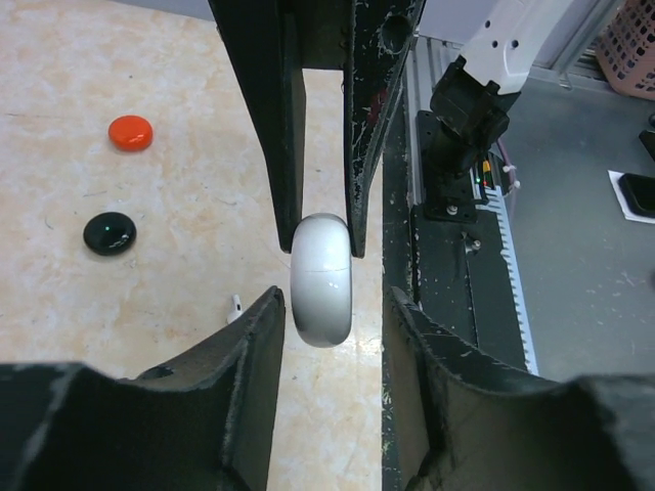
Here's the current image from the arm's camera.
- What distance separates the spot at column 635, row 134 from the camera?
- It's about 67.2 centimetres away.
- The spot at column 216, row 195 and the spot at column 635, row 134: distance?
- ~69.4 centimetres
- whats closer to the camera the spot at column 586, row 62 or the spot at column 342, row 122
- The spot at column 342, row 122, I think.
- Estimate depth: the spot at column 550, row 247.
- 51.2 centimetres from the camera.
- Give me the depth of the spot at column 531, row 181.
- It's about 57.0 centimetres away.
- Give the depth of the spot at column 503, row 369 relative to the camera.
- Around 7.5 centimetres.
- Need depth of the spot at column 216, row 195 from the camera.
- I'd say 46.8 centimetres.
